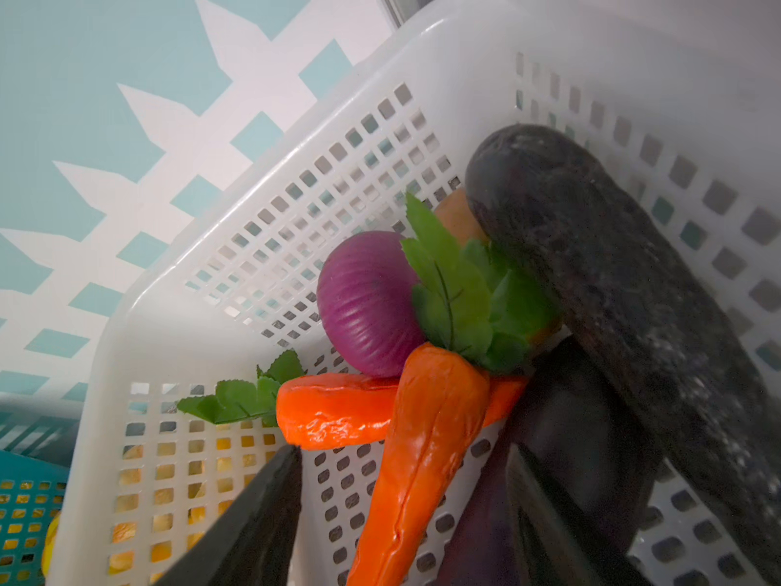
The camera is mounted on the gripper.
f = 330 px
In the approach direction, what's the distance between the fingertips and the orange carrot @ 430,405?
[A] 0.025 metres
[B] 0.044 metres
[A]
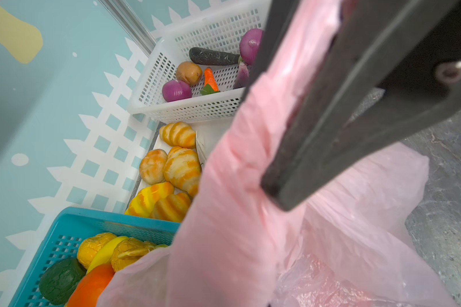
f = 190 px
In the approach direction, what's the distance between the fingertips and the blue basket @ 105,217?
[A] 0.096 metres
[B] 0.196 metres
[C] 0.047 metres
[B]
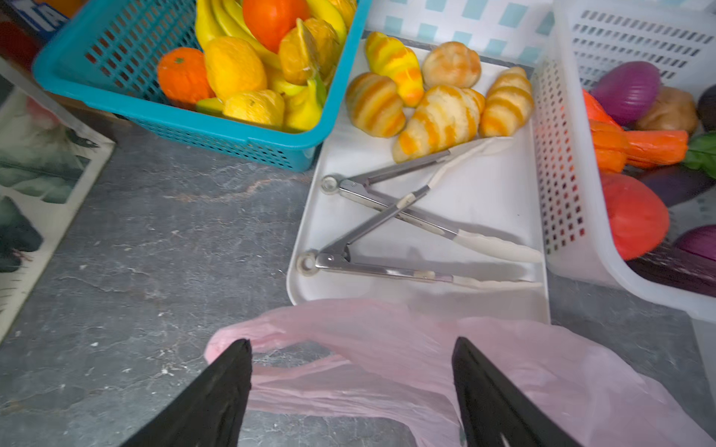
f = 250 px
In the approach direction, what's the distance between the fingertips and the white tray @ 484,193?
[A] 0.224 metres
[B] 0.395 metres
[A]
